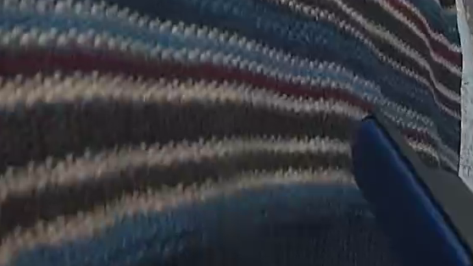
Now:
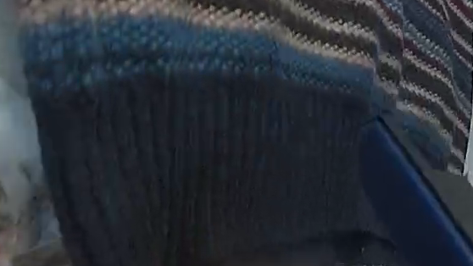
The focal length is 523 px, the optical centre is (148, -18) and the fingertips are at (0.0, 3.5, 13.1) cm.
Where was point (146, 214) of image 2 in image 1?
out of view
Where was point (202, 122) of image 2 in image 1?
out of view
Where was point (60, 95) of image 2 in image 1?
out of view
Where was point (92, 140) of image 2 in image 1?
out of view
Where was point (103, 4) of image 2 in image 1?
[19, 242]
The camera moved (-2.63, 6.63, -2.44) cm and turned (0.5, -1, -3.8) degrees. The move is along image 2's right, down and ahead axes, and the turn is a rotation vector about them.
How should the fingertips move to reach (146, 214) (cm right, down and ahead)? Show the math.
In image 1: out of view, so can't triangulate
Depth ≈ 15.4 cm
Right of the camera ≈ -0.1 cm
Down from the camera ≈ 7.4 cm
Offset = (right, down, depth) − fingertips = (-0.1, 7.4, 15.4) − (0.0, 3.5, 13.1) = (-0.1, 3.9, 2.3) cm
Between the fingers? no
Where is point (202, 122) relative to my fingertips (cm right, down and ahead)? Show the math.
In image 1: out of view, so can't triangulate
Depth ≈ 17.9 cm
Right of the camera = (x − centre x) × depth / focal length = (202 − 148) × 17.9 / 523 = 1.8 cm
Down from the camera = (y − centre y) × depth / focal length = (122 − (-18)) × 17.9 / 523 = 4.8 cm
Offset = (right, down, depth) − fingertips = (1.8, 4.8, 17.9) − (0.0, 3.5, 13.1) = (1.8, 1.3, 4.8) cm
Between the fingers? no
